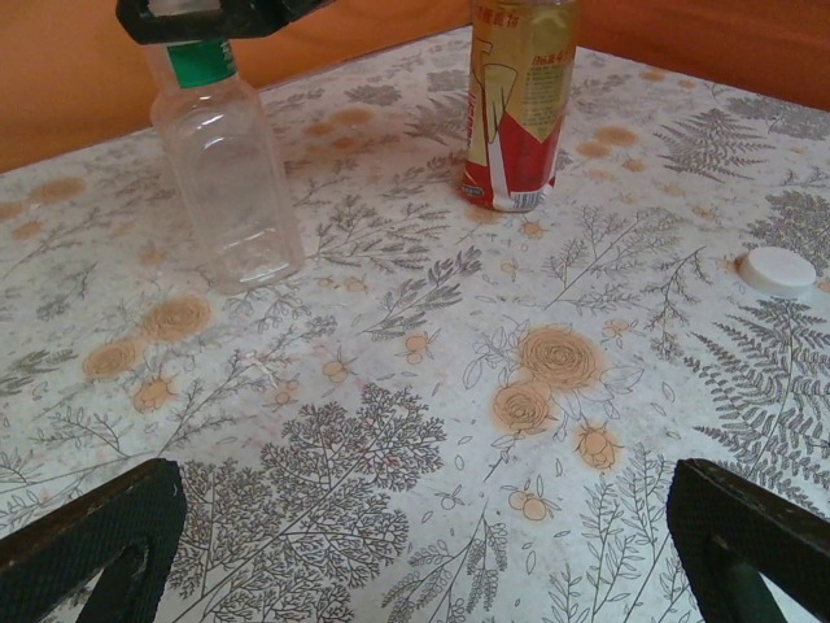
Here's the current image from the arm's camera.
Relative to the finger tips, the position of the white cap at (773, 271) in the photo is higher.
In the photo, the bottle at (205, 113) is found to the left of the gripper.
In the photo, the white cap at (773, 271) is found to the right of the gripper.
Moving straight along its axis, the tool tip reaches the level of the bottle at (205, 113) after 18 centimeters.
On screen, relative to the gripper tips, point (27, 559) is lower.
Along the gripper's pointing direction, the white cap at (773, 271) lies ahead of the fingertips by 22 centimeters.
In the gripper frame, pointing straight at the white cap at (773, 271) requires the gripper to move down.
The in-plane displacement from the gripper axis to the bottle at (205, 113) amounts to 10 centimeters to the left and 5 centimeters up.
